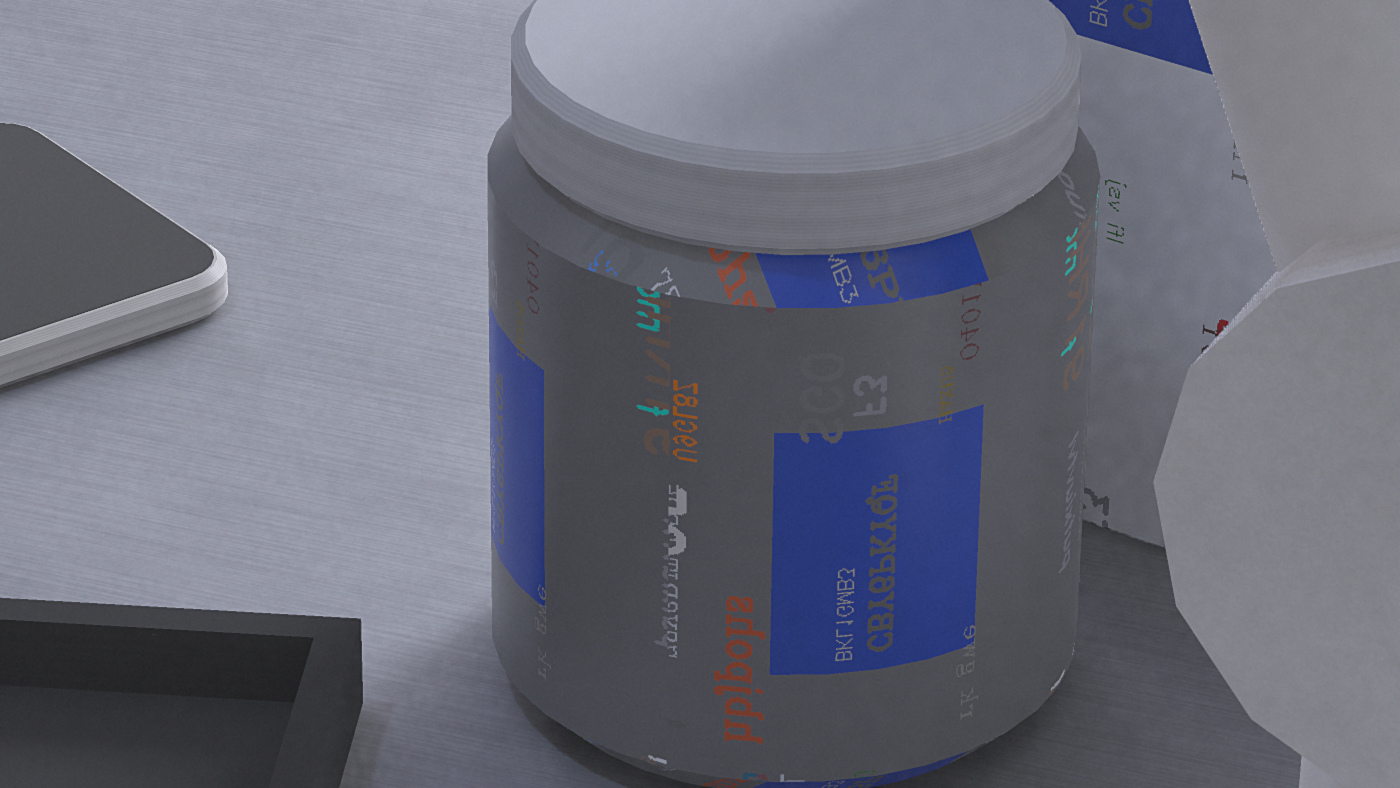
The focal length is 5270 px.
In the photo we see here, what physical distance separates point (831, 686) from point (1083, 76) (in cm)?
10.5

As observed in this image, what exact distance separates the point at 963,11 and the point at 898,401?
0.196 feet

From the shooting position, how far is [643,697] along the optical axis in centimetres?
72.6

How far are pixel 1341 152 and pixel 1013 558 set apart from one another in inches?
6.64

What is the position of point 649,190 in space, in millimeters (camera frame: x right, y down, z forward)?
(-7, -27, 692)

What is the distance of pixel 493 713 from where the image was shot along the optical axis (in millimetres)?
752

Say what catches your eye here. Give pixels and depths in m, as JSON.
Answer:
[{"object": "jar", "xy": [789, 379], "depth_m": 0.696}]

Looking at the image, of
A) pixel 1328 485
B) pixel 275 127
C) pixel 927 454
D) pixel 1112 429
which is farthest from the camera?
pixel 275 127

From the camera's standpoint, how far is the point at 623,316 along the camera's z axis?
69.9cm

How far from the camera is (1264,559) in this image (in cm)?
57.8

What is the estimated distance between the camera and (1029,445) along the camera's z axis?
71.8 cm

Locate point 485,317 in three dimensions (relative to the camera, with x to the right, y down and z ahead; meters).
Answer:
(-0.035, -0.012, 0.857)

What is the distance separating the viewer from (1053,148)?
2.318 feet

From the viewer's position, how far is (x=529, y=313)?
714mm

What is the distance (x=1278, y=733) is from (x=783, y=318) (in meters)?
0.127

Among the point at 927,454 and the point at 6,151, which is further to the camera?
the point at 6,151

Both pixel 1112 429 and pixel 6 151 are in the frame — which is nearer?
pixel 1112 429

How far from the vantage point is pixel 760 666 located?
0.717 meters
